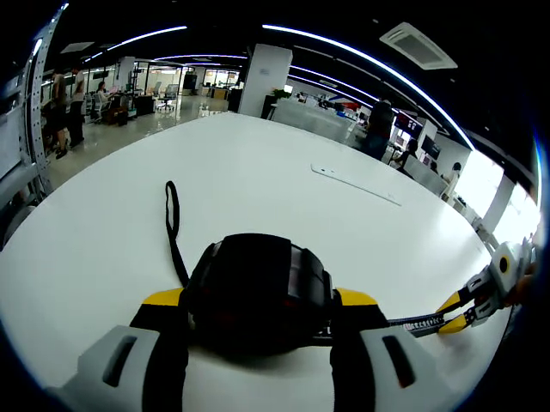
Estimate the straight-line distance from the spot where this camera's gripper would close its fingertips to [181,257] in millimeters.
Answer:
97

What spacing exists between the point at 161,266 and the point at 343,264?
0.197 m

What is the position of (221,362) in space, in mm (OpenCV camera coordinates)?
(-34, 109, 92)

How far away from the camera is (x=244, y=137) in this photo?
1.676 feet

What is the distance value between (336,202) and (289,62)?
5.526m

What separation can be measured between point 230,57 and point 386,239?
6.592 m

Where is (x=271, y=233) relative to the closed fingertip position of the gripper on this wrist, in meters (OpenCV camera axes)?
(-0.001, -0.031, 0.099)

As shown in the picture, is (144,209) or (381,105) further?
(381,105)

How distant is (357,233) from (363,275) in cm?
8.3

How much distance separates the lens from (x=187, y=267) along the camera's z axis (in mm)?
150

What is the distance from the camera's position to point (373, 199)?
1.281 ft

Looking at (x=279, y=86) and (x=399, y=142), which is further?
(x=279, y=86)

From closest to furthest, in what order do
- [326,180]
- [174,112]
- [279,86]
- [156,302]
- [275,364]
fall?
[156,302], [275,364], [326,180], [174,112], [279,86]

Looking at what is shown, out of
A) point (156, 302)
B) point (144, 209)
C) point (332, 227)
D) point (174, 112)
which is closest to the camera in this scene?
point (156, 302)

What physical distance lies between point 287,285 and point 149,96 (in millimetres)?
5296

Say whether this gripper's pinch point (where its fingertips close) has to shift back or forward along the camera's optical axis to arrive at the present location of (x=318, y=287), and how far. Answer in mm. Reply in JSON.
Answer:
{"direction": "back", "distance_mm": 38}

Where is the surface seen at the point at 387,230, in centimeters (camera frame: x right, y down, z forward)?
(22.5, 3.8, 29.2)

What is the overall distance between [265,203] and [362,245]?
15.5 cm

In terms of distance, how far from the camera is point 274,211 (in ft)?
0.825

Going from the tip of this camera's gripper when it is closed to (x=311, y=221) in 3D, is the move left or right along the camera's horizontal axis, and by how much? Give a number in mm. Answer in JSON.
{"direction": "right", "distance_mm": 57}

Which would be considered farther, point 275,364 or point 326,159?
point 326,159

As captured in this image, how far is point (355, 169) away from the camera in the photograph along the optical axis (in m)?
0.555

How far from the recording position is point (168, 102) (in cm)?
407.1

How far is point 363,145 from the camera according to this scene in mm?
2602

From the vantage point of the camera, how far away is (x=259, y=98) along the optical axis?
4.456m

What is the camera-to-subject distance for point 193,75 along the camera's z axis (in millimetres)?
4613

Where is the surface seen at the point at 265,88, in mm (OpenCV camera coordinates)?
(-99, -3433, 4314)
